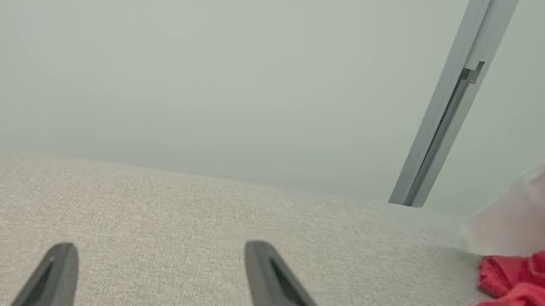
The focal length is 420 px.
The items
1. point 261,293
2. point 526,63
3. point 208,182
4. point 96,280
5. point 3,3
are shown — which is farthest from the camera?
point 526,63

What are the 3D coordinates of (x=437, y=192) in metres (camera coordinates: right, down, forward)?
(0.293, 0.076, 0.846)

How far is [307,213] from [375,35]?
0.400 metres

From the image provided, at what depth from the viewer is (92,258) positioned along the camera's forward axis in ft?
0.928

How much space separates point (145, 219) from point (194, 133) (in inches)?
16.50

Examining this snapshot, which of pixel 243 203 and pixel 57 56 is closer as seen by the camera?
pixel 243 203

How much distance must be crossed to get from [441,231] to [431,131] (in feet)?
1.233

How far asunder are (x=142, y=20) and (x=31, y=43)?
0.652 feet

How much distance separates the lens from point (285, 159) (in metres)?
0.791

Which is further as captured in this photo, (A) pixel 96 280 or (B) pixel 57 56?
(B) pixel 57 56

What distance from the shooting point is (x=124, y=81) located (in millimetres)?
717

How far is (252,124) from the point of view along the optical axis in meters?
0.764

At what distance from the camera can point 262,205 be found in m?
0.431

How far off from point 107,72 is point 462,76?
0.578 meters

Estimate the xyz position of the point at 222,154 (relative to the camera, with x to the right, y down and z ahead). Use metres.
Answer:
(-0.090, 0.003, 0.779)

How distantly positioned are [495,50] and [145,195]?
61.4cm

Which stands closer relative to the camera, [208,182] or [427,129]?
[208,182]

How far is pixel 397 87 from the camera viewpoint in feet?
2.499

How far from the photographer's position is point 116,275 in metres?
0.272

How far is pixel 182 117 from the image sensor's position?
747 mm

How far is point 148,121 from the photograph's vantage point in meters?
0.745

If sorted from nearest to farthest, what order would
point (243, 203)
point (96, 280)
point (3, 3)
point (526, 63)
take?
1. point (96, 280)
2. point (243, 203)
3. point (3, 3)
4. point (526, 63)

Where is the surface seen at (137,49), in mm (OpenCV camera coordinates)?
(-222, -174, 702)
